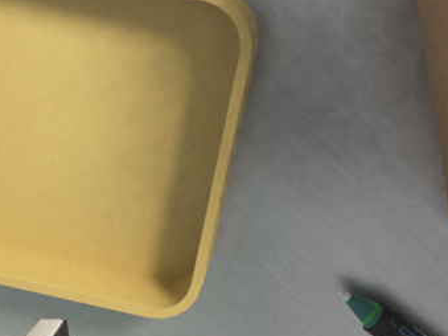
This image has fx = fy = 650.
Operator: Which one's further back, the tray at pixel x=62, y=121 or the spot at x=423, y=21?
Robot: It's the tray at pixel x=62, y=121.
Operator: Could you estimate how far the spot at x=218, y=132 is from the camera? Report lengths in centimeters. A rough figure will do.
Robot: Roughly 25 cm.
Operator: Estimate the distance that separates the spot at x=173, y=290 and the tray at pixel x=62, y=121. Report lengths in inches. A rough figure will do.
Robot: Close to 3 in.
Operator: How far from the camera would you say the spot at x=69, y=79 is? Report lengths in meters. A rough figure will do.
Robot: Approximately 0.25 m.
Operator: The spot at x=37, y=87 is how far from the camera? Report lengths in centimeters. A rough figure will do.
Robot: Maybe 25 cm.
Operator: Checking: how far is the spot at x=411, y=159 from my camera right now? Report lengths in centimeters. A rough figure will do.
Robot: 24 cm.
